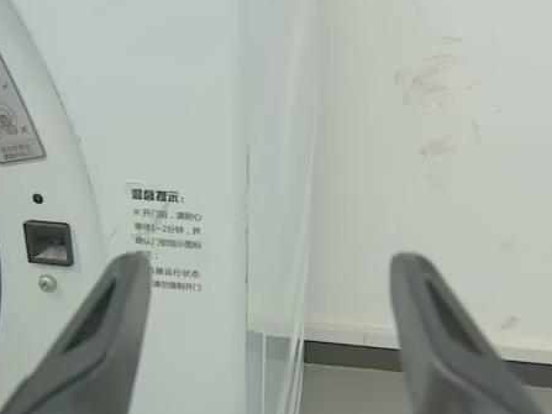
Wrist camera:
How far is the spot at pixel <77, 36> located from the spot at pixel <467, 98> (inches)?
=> 27.2 in
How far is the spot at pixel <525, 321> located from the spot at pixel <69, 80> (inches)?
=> 33.4 in
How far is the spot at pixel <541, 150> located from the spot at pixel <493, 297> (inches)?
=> 9.0 in
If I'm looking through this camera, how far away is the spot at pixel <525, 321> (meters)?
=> 0.917 m
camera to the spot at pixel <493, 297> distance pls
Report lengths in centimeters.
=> 91.5 cm
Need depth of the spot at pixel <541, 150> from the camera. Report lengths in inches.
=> 33.0 in
